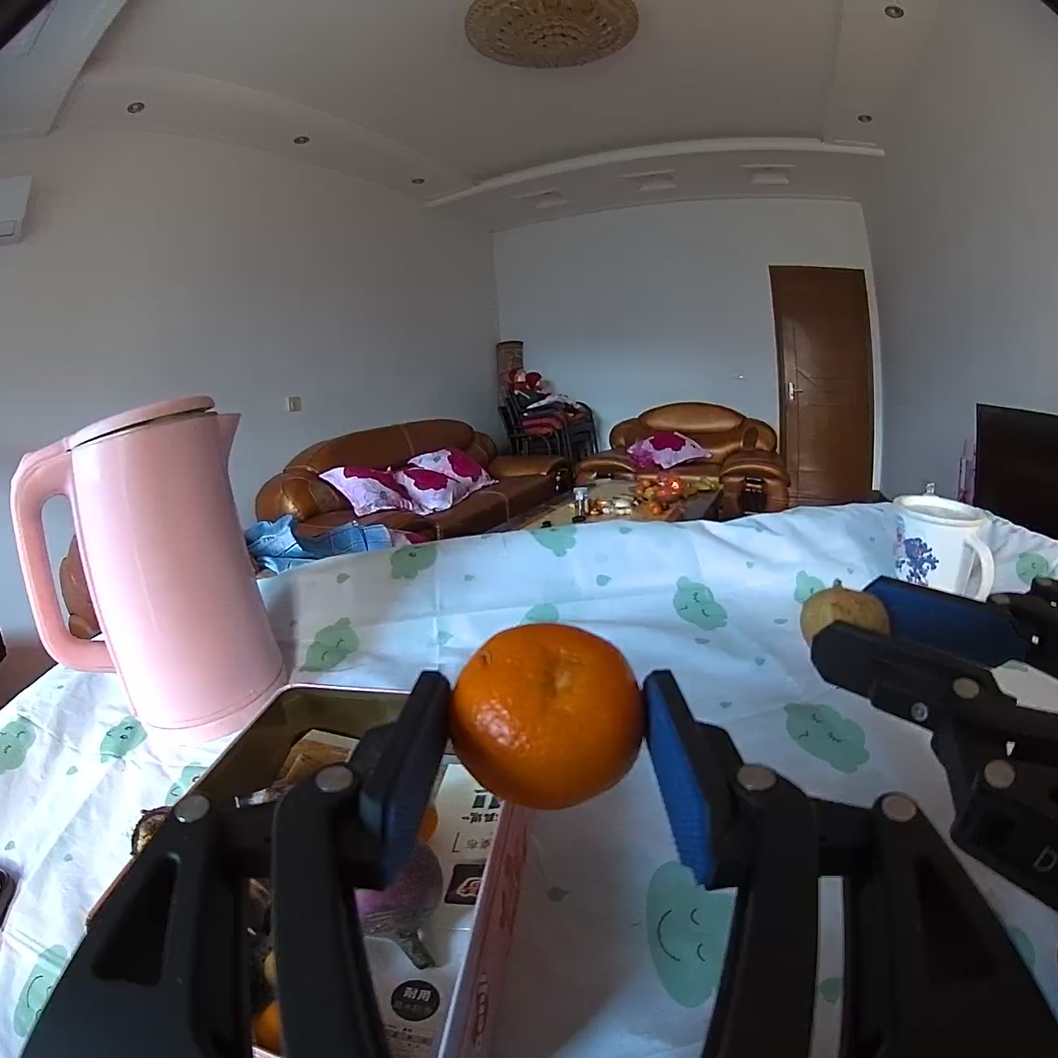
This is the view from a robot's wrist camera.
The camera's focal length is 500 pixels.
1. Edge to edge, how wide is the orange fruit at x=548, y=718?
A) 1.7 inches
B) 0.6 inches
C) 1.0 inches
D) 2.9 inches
A
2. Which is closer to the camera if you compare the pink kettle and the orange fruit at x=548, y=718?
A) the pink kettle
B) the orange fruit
B
